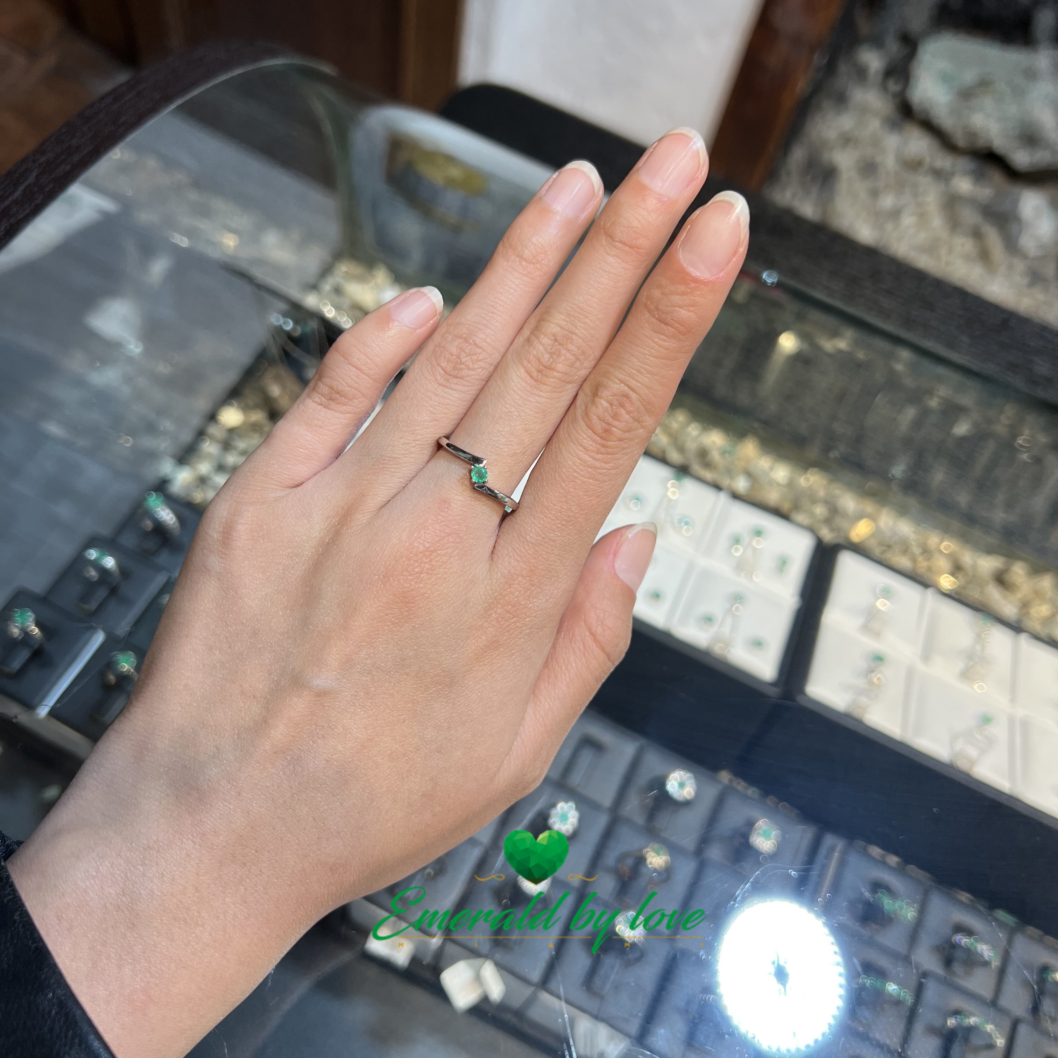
How long is the silver ring @ <478, 474> in reality (centimeters)? Round it. -> 2
Quick one: depth of the silver ring @ <478, 474> (centimeters)? Round it. -> 21
